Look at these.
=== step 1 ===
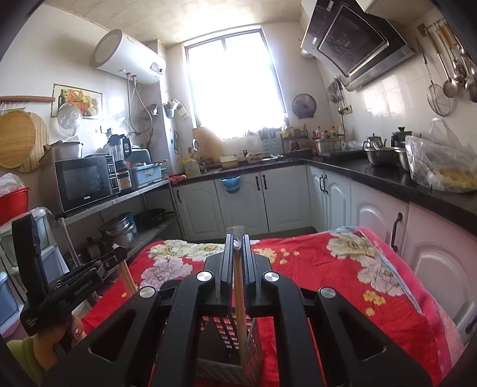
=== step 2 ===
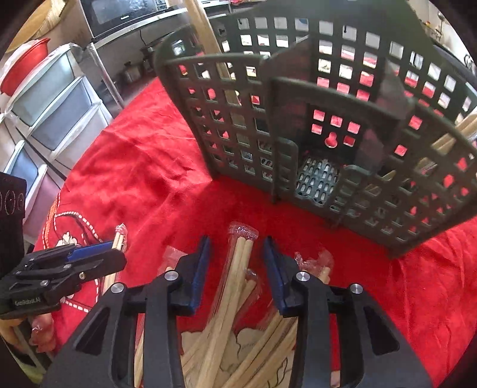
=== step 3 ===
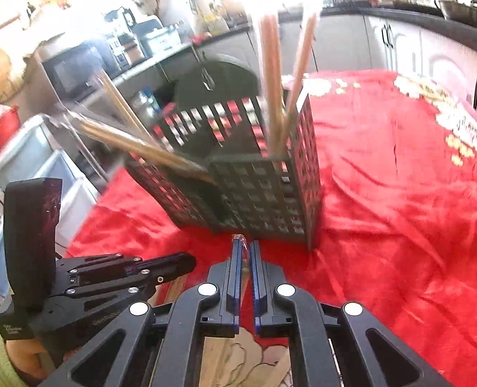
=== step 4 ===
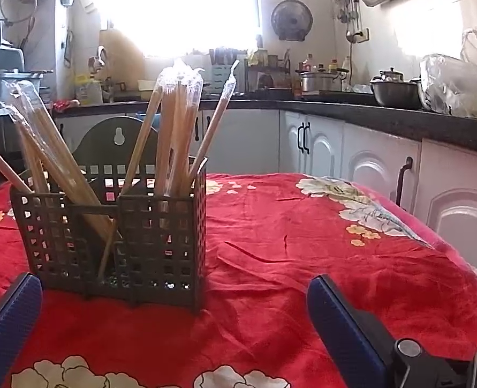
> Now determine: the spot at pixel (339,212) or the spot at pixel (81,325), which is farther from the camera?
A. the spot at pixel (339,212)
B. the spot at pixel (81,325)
A.
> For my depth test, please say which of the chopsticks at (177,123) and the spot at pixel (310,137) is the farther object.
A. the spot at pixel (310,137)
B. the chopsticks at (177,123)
A.
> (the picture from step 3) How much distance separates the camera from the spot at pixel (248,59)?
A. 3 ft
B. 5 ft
B.
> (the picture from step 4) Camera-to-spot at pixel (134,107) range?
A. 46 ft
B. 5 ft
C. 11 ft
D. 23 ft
B.
